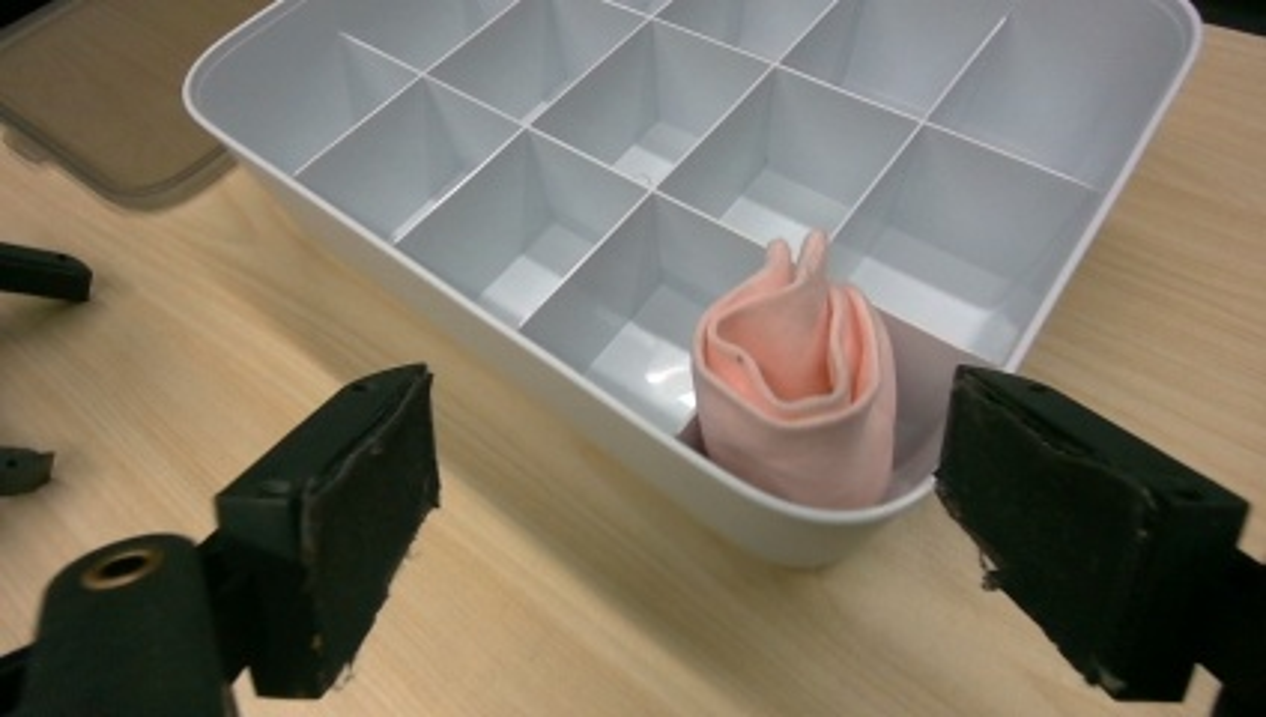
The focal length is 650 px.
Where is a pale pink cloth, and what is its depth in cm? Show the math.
Location: (792, 351)
Opposite edges: (694, 370), (891, 370)
Apparent span = 891 - 694 = 197 px
Real span ~ 5.0 cm
Distance = focal length * real span / apparent span = 650 * 5.0 / 197 = 16.5 cm
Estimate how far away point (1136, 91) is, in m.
0.227
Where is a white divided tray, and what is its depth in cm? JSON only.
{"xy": [556, 156], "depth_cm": 24.9}
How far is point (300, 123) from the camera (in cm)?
30.0
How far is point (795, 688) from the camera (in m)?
0.196
